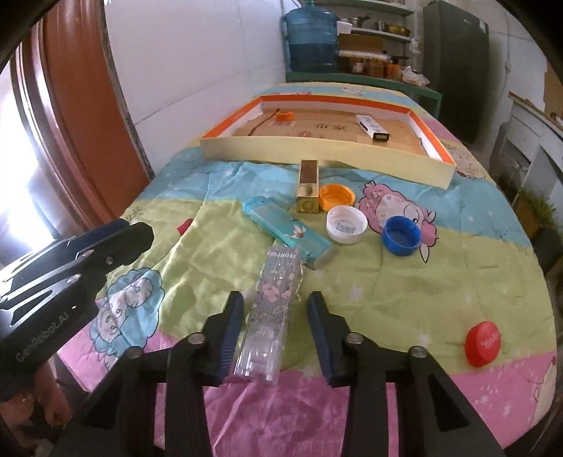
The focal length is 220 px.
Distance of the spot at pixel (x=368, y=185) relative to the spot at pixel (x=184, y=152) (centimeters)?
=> I'd say 26.4 cm.
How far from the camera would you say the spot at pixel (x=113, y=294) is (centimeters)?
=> About 13.9 cm.
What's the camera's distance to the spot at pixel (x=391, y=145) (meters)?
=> About 0.244 m from the camera.
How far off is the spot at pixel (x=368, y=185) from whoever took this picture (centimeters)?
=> The spot at pixel (x=368, y=185) sits about 19.4 cm away.
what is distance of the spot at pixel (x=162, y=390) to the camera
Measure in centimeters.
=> I'd estimate 9.4 cm.
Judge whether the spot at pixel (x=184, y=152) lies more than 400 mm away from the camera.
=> no
